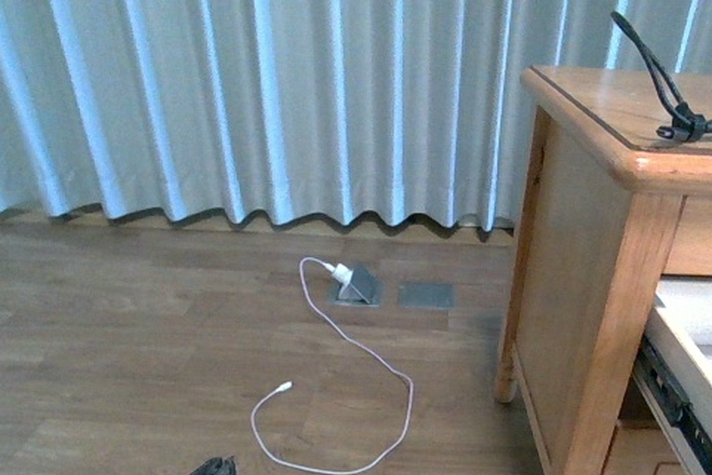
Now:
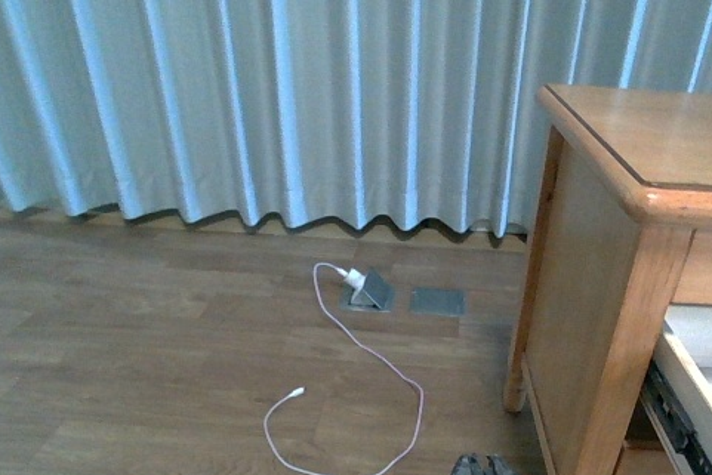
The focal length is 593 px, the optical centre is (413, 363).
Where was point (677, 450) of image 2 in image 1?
[672, 423]
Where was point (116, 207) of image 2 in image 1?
[98, 207]
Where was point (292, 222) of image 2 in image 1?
[278, 219]
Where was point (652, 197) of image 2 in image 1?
[641, 161]
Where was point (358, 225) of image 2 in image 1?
[345, 221]
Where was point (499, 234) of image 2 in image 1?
[487, 228]
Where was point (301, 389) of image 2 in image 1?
[288, 384]
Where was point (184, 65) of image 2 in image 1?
[165, 61]
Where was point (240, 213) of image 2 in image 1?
[226, 211]
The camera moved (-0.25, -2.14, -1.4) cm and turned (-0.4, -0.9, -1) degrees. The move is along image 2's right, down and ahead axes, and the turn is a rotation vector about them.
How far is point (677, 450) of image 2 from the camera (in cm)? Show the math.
In image 1: (672, 423)
Lens distortion: small
Without the rotation = (672, 423) rotated by (0.4, 0.9, 1) degrees = (682, 424)
Parallax in y = 424 − 450 = -26 px
Pixels from centre = 424 − 363 = 61 px
Depth = (focal length × move down − pixels from centre × move ahead) ÷ parallax = (593 × (-2.14) − 61 × (-1.4)) ÷ (-26) = (-1269.02 − (-85.4)) ÷ (-26) = -1183.62 ÷ (-26) = 45.5 cm
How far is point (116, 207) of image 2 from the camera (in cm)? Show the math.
In image 1: (98, 207)
Lens distortion: small
Without the rotation = (98, 207) rotated by (0.4, 0.9, 1) degrees = (112, 198)
Parallax in y = 198 − 207 = -9 px, too small to triangulate
Depth ≈ 169.9 cm
